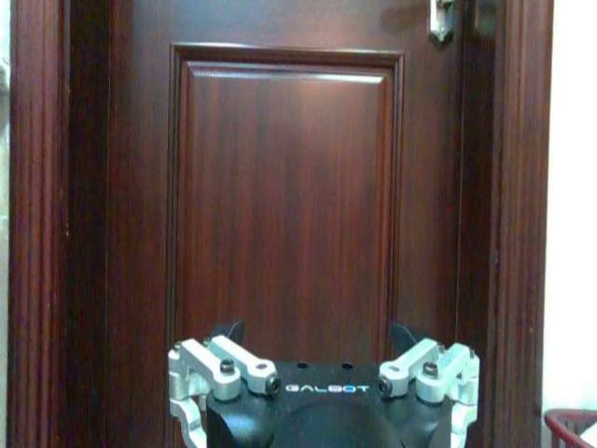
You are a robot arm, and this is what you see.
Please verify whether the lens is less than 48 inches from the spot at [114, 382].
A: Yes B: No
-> A
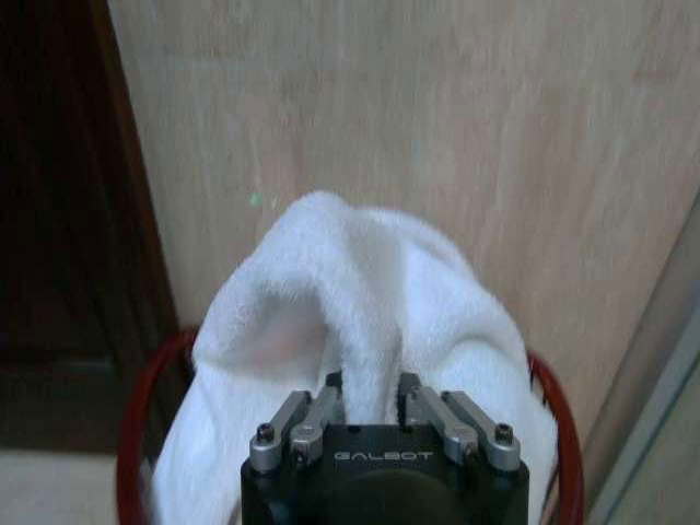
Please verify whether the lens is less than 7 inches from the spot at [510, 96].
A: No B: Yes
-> A
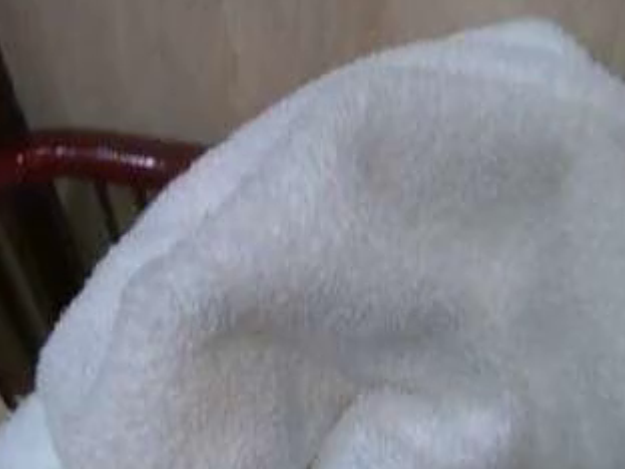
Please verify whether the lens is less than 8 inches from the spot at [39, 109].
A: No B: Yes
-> A
